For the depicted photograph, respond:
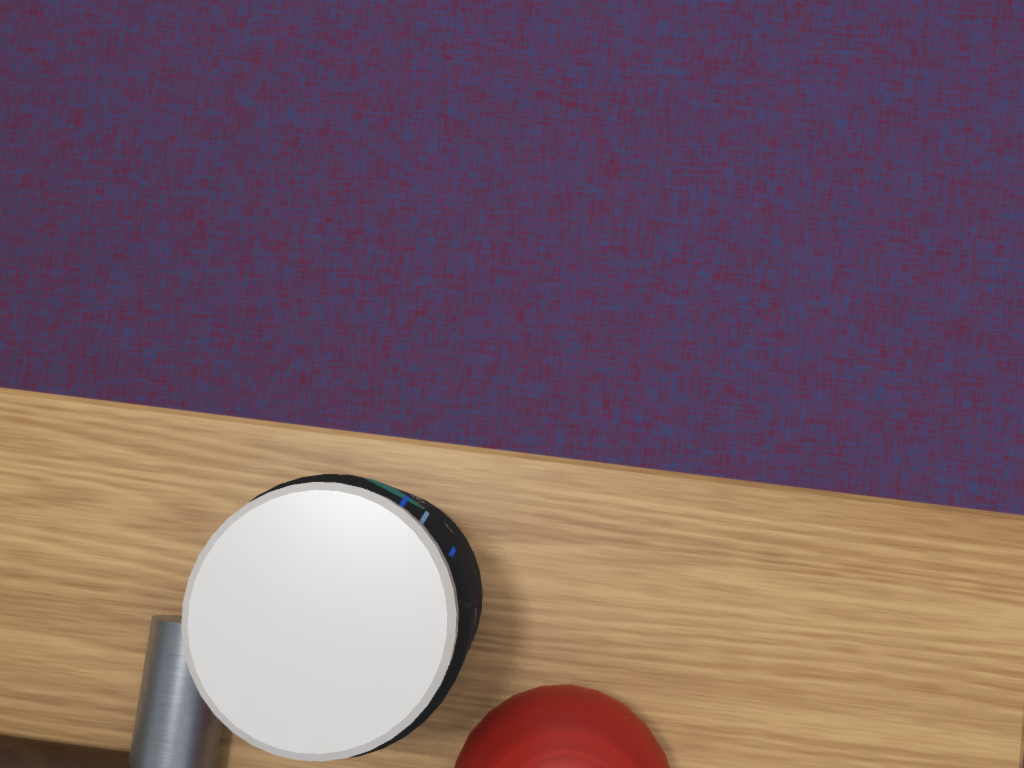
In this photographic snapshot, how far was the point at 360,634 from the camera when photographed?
11.31 inches

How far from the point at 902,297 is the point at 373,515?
83.3cm

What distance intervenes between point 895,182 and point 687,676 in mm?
745

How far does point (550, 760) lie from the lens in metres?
0.344

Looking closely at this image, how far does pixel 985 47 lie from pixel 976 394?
0.298m

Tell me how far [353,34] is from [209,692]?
0.866 m

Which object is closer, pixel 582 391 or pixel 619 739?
pixel 619 739

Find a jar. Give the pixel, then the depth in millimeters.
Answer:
(330, 616), 288 millimeters

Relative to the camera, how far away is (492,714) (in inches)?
14.46

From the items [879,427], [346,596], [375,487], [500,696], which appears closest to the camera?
[346,596]

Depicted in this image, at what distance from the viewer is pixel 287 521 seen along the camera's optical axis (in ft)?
0.953

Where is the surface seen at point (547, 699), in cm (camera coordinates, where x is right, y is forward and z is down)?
(1.0, 36.1, 9.1)

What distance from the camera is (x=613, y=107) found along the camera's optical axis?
1.057 m

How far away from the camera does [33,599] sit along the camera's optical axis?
40.8 centimetres

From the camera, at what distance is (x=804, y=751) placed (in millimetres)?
401

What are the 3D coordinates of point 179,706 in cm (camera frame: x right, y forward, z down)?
(-10.1, 37.8, 9.8)

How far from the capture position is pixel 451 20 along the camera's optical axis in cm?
106.7
